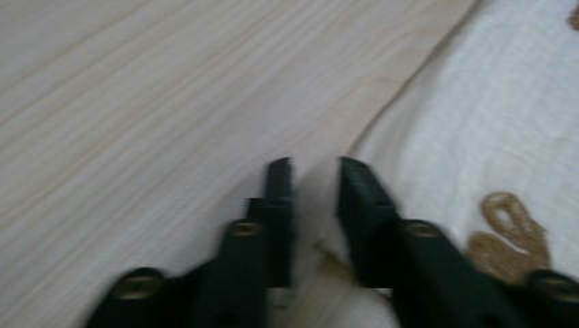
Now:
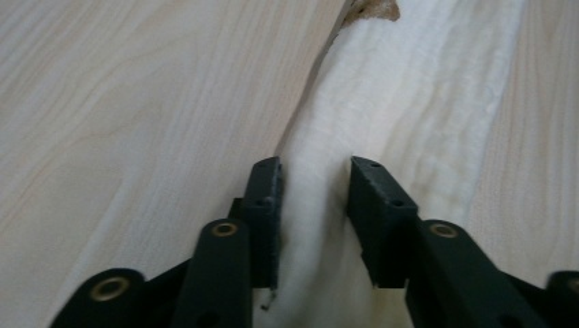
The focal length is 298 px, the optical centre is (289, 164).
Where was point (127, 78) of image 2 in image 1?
[416, 41]
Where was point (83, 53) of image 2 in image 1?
[382, 13]
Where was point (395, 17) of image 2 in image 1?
out of view
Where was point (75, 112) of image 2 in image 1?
[374, 56]
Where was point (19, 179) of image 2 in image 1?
[330, 93]
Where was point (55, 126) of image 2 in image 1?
[358, 61]
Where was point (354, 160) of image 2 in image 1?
on the gripper
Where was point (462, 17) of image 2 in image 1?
out of view
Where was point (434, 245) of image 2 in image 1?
on the gripper
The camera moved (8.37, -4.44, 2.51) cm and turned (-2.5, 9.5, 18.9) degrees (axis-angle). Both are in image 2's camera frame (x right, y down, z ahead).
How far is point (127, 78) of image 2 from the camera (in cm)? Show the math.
Match in image 1: (416, 41)
Lens distortion: small
Corrected for the turn = (416, 41) rotated by (2.5, -9.5, -18.9) degrees = (317, 5)
Disparity in x = 317 - 127 = 190 px
Pixels from centre = 317 - 289 = 28 px
Depth = (focal length · move right - pixels from centre · move ahead) / disparity = (298 · 8.37 - 28 · 2.51) / 190 = (2494.26 - 70.28) / 190 = 2423.98 / 190 = 12.8 cm
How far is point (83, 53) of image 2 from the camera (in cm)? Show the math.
Match in image 1: (382, 13)
Lens distortion: small
Corrected for the turn = (382, 13) rotated by (2.5, -9.5, -18.9) degrees = (277, -14)
Disparity in x = 277 - 83 = 194 px
Pixels from centre = 277 - 289 = -12 px
Depth = (focal length · move right - pixels from centre · move ahead) / disparity = (298 · 8.37 - (-12) · 2.51) / 194 = (2494.26 - (-30.12)) / 194 = 2524.38 / 194 = 13.0 cm
